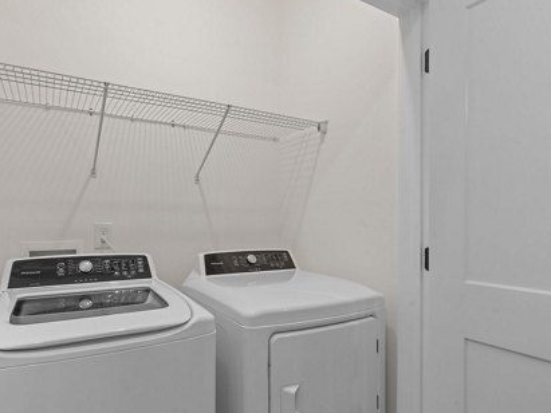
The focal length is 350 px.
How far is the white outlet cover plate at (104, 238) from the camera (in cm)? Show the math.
Endpoints: (102, 222), (103, 251)
Physical size: about 16.0 cm
Size in the image = sqrt((103 - 102)^2 + (251 - 222)^2) = 29 px
Depth = focal length * physical size / size in the image = 350 * 16.0 / 29 = 193.1 cm
